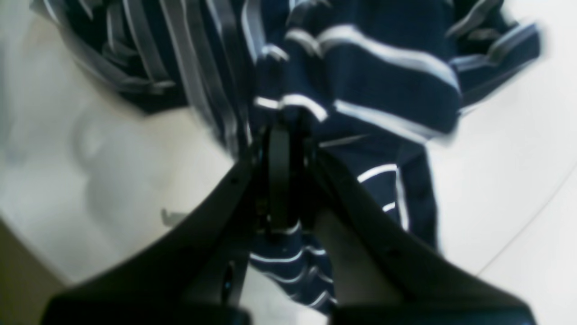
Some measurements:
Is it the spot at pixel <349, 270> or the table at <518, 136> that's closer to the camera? The spot at pixel <349, 270>.
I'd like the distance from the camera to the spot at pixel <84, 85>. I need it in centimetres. 21.9 centimetres.
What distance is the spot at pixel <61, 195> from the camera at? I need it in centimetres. 23.6 centimetres.
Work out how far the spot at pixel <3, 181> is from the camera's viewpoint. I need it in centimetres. 24.1 centimetres.
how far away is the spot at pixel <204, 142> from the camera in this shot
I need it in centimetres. 21.4 centimetres.
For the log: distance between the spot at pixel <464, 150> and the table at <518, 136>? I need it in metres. 0.040 metres.
